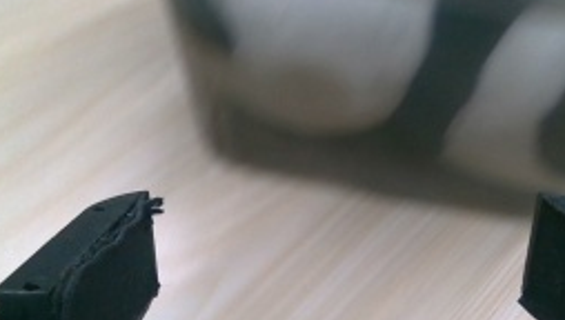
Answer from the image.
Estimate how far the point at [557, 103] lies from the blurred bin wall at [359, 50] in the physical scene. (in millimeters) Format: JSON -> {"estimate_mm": 70}
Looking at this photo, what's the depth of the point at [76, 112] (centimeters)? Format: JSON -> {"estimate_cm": 26.1}
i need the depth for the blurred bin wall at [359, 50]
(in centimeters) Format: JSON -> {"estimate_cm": 16.3}
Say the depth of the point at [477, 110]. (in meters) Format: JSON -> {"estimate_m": 0.175}
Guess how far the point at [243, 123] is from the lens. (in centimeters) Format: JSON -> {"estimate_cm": 21.4}
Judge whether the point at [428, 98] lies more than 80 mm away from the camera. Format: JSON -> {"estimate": true}
